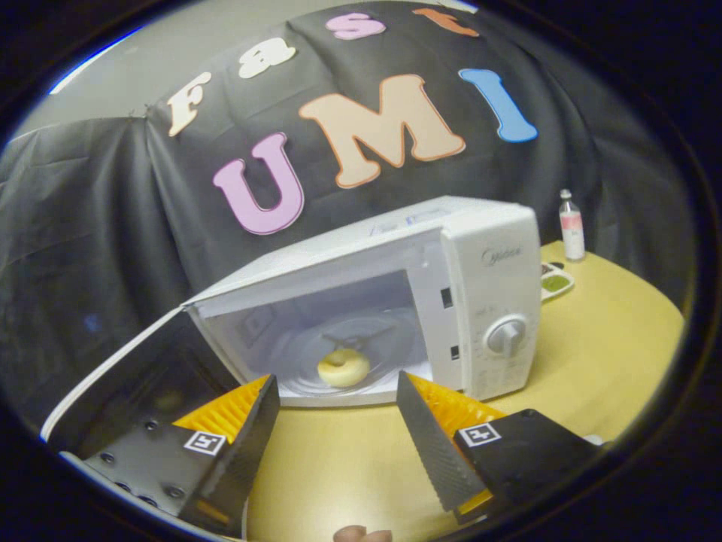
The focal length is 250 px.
The vector from the spot at pixel (438, 431) to the white microwave at (489, 248) has a length of 15.2cm.
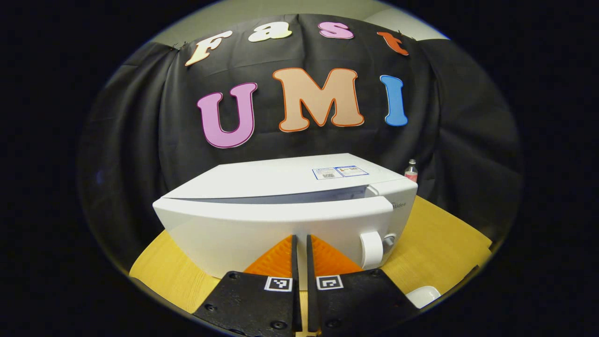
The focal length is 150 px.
The vector from the spot at pixel (330, 207) to the white microwave oven at (285, 210) has a length of 4.7cm.
